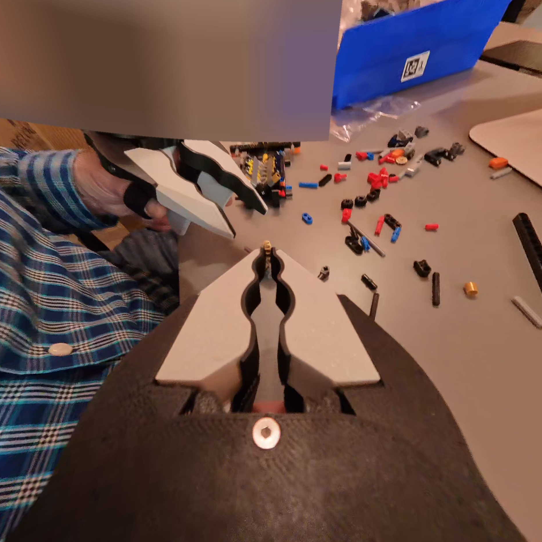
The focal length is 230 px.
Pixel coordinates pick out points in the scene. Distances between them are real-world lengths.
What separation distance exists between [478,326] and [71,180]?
37.4 cm

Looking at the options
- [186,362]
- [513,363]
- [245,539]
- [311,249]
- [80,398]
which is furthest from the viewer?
[311,249]

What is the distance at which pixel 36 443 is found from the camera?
4.31 inches

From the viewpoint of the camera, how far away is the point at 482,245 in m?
0.209

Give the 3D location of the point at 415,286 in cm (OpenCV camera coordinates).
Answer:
(12.2, 1.3, 19.7)

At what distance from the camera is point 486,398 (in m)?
0.147

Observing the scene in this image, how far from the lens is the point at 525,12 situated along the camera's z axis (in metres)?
2.259

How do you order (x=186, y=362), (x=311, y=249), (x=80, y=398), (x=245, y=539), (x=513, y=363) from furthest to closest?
(x=311, y=249), (x=513, y=363), (x=80, y=398), (x=186, y=362), (x=245, y=539)

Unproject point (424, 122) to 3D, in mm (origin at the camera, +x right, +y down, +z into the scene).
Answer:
(222, -216, 339)

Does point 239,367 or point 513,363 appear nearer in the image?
point 239,367

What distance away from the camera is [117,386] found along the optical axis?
0.061 metres

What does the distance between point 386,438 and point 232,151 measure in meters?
0.377

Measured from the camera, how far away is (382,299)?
0.639 ft

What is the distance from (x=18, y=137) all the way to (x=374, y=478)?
269.9 centimetres

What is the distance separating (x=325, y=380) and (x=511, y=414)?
16.1cm

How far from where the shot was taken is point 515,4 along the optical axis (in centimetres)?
152.7

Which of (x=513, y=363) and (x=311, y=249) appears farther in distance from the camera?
(x=311, y=249)

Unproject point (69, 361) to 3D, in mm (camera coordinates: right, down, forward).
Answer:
(-114, 51, 131)

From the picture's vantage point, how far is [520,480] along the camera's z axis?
0.409 feet

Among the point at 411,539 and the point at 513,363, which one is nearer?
the point at 411,539

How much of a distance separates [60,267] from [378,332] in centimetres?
21.5

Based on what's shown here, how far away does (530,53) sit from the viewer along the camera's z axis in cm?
41.1

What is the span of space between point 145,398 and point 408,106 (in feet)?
1.574
